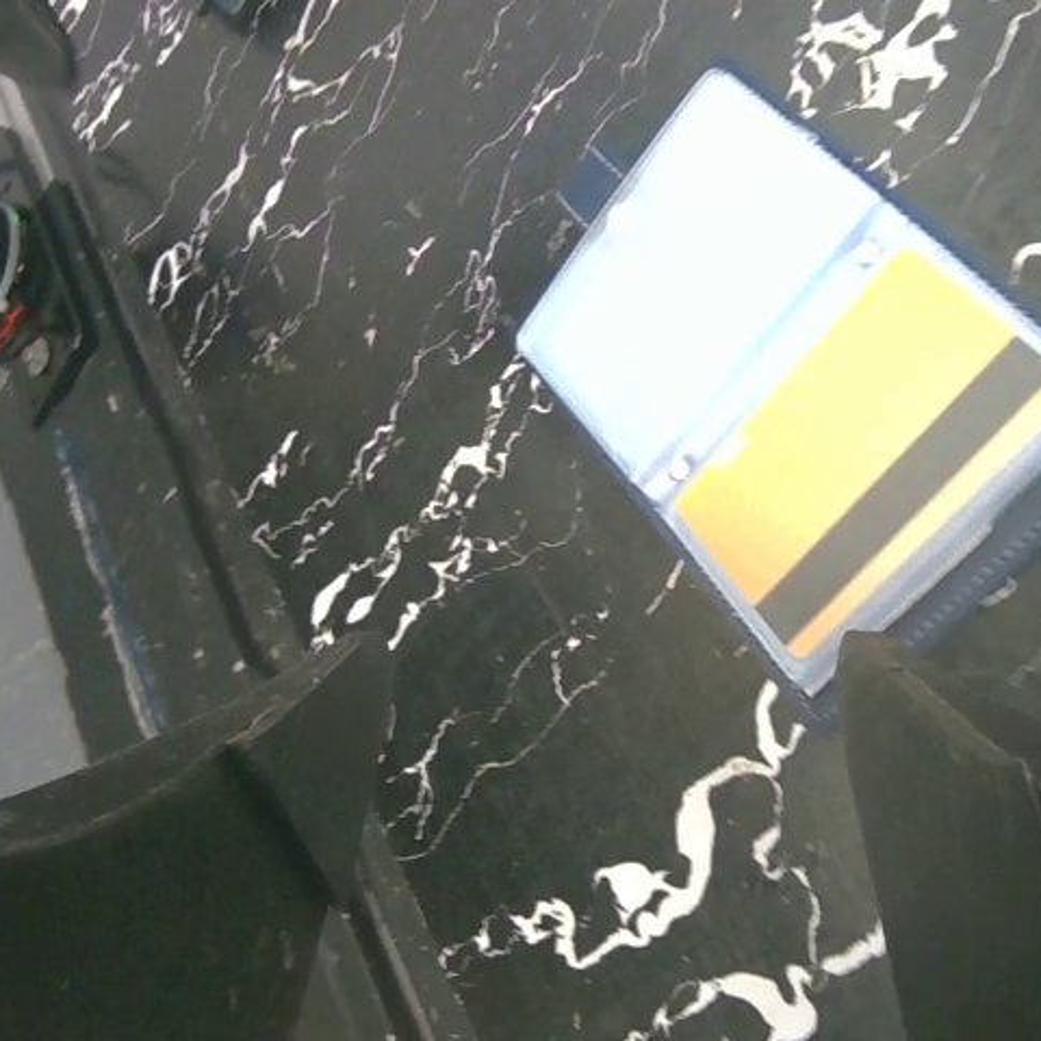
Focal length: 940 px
Question: At what distance from the camera does the card holder appear?
Answer: 0.247 meters

Question: open gripper how much for the card holder?
Answer: 0.094 meters

